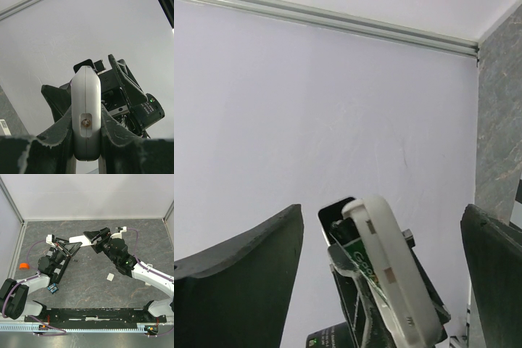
Question: Which is at less depth: the surface at (489, 154) or the surface at (263, 325)?
Answer: the surface at (263, 325)

Question: Which is at less depth: the surface at (251, 302) or the surface at (311, 159)?
Answer: the surface at (251, 302)

Question: Which is at less depth: the surface at (491, 314) or the surface at (489, 101)?
Answer: the surface at (491, 314)

Question: Estimate the camera's range to the surface at (231, 198). Answer in m.
Answer: 0.695 m

